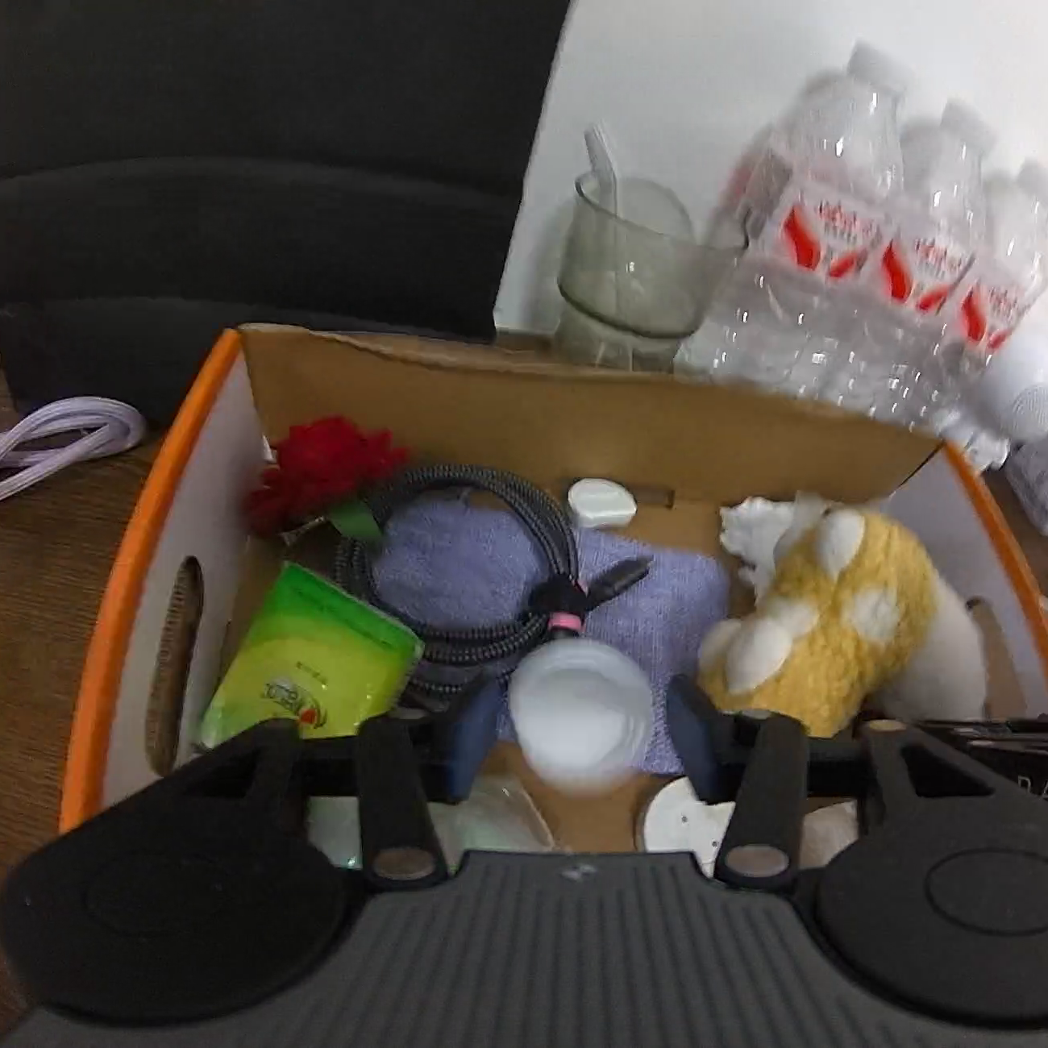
> Is the horizontal gap from the green packet near (x=309, y=658) to the left edge bigger than half the image width?
A) yes
B) no
B
> If the arm slides the yellow-and-white plush toy near (x=819, y=612) to the left in the image, does that move it away from or toward the green packet near (x=309, y=658)?
A) toward
B) away from
A
